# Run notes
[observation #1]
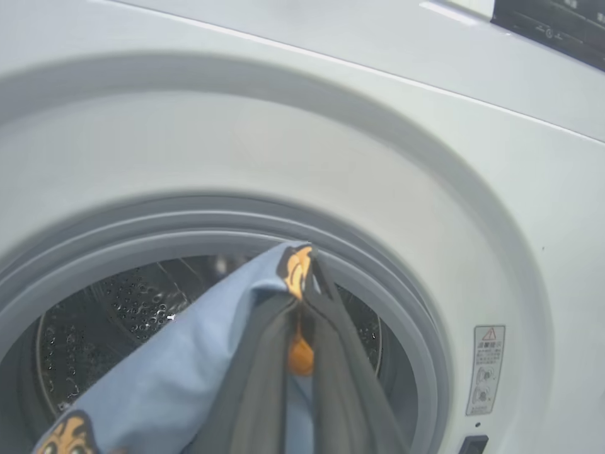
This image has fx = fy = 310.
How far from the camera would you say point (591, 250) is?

Close to 0.197 meters.

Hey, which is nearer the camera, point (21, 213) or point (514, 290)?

Pretty sure it's point (21, 213).

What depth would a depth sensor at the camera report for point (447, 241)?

Around 0.190 meters.

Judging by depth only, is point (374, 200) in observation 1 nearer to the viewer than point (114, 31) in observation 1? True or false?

False

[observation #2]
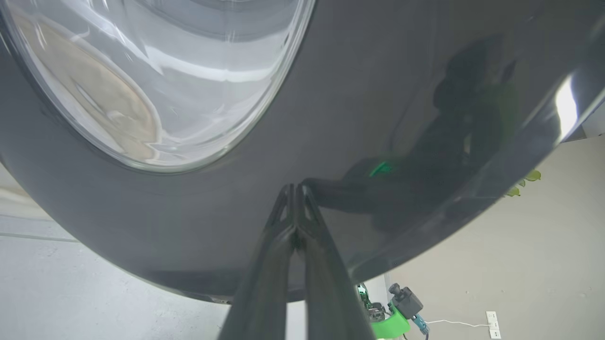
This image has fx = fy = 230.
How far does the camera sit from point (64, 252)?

Around 0.451 meters.

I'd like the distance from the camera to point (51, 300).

Its depth is about 0.419 meters.

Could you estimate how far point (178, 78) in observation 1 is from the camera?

Roughly 0.139 meters from the viewpoint.

